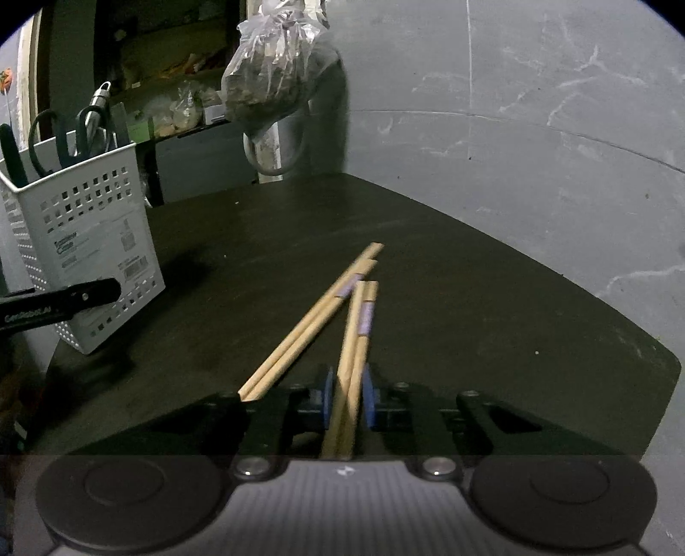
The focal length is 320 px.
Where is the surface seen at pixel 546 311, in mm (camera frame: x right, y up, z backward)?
(157, -9, -218)

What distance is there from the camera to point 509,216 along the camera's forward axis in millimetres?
318

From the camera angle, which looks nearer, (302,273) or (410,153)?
(302,273)

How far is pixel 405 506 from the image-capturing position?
0.04 meters

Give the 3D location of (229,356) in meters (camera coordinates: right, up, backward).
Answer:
(-0.076, -0.037, -0.193)

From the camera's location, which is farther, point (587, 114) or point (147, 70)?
point (147, 70)

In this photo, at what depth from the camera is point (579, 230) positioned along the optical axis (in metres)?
0.24

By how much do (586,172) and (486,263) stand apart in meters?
0.14

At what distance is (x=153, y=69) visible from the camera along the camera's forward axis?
1275mm

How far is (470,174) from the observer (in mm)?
353

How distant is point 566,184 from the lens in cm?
23.6

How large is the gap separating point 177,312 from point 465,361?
0.22 meters

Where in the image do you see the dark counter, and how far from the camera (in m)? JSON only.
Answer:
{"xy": [470, 299], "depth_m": 0.237}

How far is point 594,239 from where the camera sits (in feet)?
0.74

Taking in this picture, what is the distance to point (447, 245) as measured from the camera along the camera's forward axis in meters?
0.32

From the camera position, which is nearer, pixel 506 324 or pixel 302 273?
pixel 506 324

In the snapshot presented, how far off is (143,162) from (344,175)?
1.62 meters

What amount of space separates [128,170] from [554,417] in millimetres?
333
